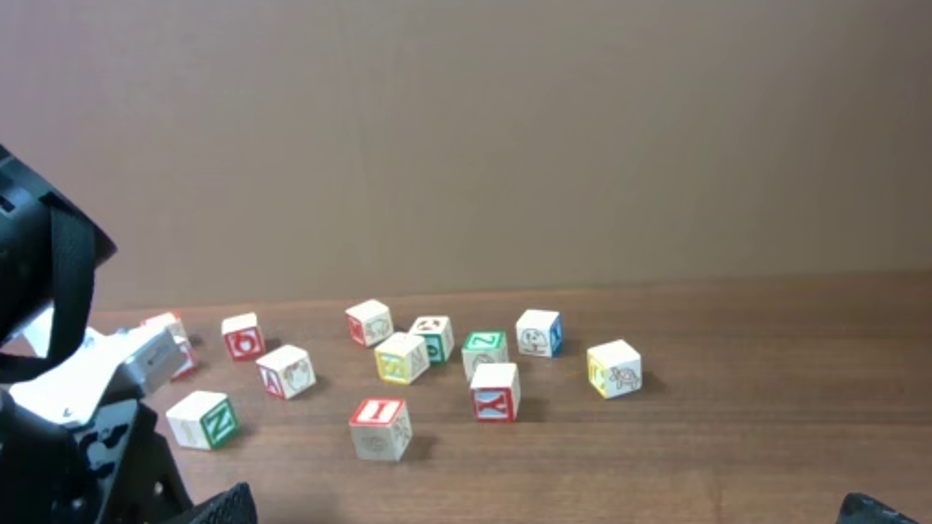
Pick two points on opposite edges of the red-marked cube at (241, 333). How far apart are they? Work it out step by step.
Physical span ≈ 4.1 cm
Opposite edges: (236, 317), (250, 359)
Apparent span = √((250 − 236)² + (359 − 317)²) = 44 px
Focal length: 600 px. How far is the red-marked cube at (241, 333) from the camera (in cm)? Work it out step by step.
Depth = focal length × physical span ÷ apparent span = 600 × 4.1 ÷ 44 = 55.9 cm
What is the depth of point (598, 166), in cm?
58.6
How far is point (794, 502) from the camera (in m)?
0.339
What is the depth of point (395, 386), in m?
0.487
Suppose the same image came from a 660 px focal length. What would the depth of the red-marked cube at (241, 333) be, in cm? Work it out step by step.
Depth = focal length × physical span ÷ apparent span = 660 × 4.1 ÷ 44 = 61.5 cm
